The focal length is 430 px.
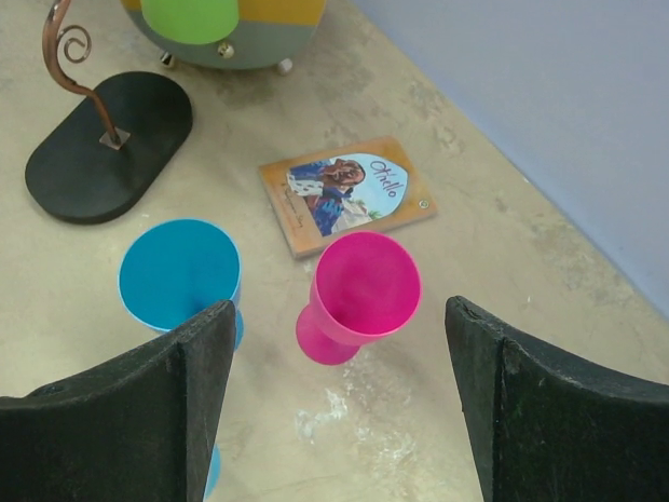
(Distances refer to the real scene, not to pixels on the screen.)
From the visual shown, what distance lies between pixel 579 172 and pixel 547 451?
59.2cm

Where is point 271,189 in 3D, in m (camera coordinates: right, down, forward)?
(-0.076, -0.074, 0.517)

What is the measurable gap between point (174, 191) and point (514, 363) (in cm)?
47.8

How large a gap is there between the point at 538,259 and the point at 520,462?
52.7 centimetres

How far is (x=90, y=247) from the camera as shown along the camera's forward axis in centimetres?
45.4

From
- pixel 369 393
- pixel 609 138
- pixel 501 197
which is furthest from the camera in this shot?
pixel 501 197

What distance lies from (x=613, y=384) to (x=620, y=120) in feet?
1.798

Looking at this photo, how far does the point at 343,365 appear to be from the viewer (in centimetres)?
45.4

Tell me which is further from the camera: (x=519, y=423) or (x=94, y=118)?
(x=94, y=118)

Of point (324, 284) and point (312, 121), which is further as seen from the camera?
point (312, 121)

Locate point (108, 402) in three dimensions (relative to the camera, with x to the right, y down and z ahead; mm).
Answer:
(-38, 25, 70)

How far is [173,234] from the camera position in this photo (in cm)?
31.8

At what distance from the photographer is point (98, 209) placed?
45.5 centimetres

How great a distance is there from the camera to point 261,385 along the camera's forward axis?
16.93 inches

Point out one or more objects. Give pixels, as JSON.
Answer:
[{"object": "pink glass", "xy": [365, 288]}, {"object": "blue glass", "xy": [181, 273]}]

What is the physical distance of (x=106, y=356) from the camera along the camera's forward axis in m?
0.414

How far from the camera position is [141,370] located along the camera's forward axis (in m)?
0.085

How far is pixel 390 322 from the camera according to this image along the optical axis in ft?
1.144
